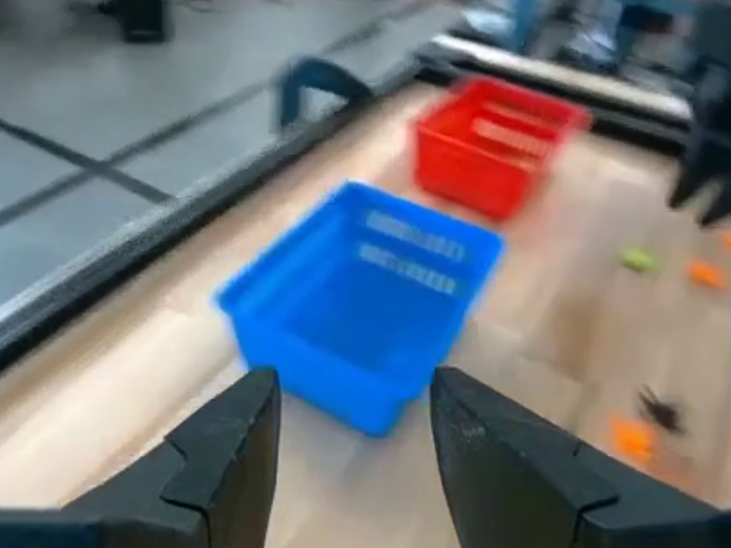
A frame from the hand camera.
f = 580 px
Say which is nearer to the lens: pixel [701, 362] or pixel [252, 88]. Answer in a sentence.
Pixel [701, 362] is closest.
Could you tell me how far apart the blue basket at pixel [358, 309] and pixel [613, 250] really are? Answer in a sentence.
My estimate is 23.0 cm.
What's the z-distance of the blue basket at pixel [358, 309] from the camera? Tell me briefly.
Approximately 38.1 cm.
